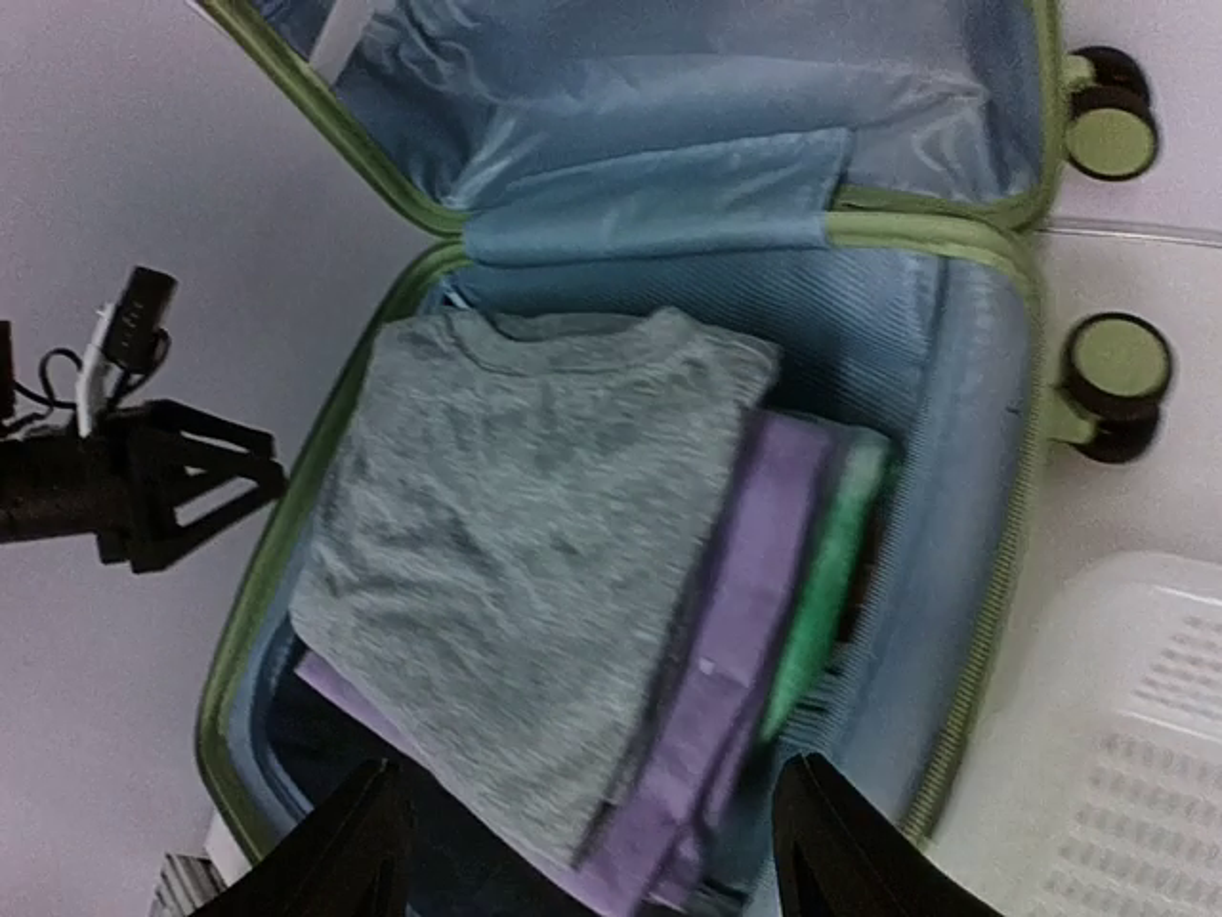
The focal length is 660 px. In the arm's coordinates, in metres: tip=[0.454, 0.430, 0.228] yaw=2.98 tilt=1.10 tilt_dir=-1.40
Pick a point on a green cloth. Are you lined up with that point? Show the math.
Green cloth: pixel (842, 533)
Going straight down, the gripper lands at: (865, 784)
Gap right in the image ≈ 0.018 m (measured in the arm's xy plane; from this camera angle, the point appears left of the landing spot)
Gap up in the image ≈ 0.103 m
Image right, in the arm's axes = (cos(yaw), sin(yaw)) = (cos(2.98), sin(2.98)) = (-0.987, 0.161)
Image up, in the arm's axes = (-sin(yaw), cos(yaw)) = (-0.161, -0.987)
Move = gap right × image right + gap up × image up = 0.018 × (-0.987, 0.161) + 0.103 × (-0.161, -0.987) = (-0.034, -0.099) m
Target = tip + move = (0.454, 0.430) + (-0.034, -0.099) = (0.420, 0.331) m
Length of the move = √((-0.034)² + (-0.099)²) = 0.105 m
Lined up (within 0.02 m)? 0.105 ≥ 0.02, so no
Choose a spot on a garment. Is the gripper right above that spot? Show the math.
Garment: pixel (527, 482)
Going straight down, the gripper lands at: (865, 784)
Gap right in the image ≈ -0.087 m
Gap up in the image ≈ 0.126 m
Image right, in the arm's axes = (cos(yaw), sin(yaw)) = (cos(2.98), sin(2.98)) = (-0.987, 0.161)
Image up, in the arm's axes = (-sin(yaw), cos(yaw)) = (-0.161, -0.987)
Move = gap right × image right + gap up × image up = -0.087 × (-0.987, 0.161) + 0.126 × (-0.161, -0.987) = (0.066, -0.138) m
Target = tip + move = (0.454, 0.430) + (0.066, -0.138) = (0.520, 0.292) m
Length of the move = √(0.066² + (-0.138)²) = 0.153 m
Lined up (within 0.02 m)? 0.153 ≥ 0.02, so no
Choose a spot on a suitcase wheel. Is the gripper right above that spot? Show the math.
Suitcase wheel: pixel (1117, 363)
Going straight down, the gripper lands at: (865, 784)
Gap right in the image ≈ 0.161 m
Gap up in the image ≈ 0.143 m
Image right, in the arm's axes = (cos(yaw), sin(yaw)) = (cos(2.98), sin(2.98)) = (-0.987, 0.161)
Image up, in the arm's axes = (-sin(yaw), cos(yaw)) = (-0.161, -0.987)
Move = gap right × image right + gap up × image up = 0.161 × (-0.987, 0.161) + 0.143 × (-0.161, -0.987) = (-0.182, -0.115) m
Target = tip + move = (0.454, 0.430) + (-0.182, -0.115) = (0.272, 0.315) m
Length of the move = √((-0.182)² + (-0.115)²) = 0.215 m
Lined up (within 0.02 m)? 0.215 ≥ 0.02, so no
